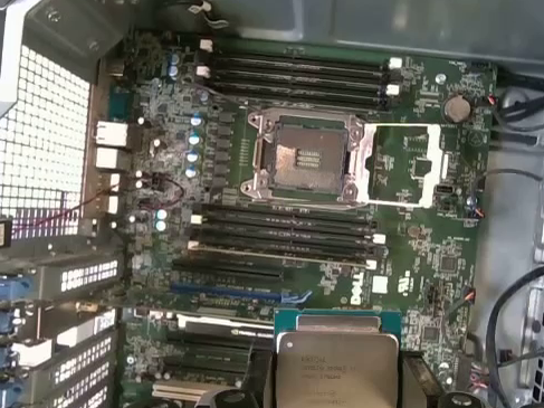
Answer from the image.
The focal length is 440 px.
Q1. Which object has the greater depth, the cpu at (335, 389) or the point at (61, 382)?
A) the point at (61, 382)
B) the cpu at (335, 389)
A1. A

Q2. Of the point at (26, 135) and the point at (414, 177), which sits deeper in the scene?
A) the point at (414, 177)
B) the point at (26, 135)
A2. A

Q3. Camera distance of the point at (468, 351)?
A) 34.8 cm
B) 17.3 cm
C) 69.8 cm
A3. A

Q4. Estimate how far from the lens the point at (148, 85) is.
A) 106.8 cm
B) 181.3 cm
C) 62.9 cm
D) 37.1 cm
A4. D

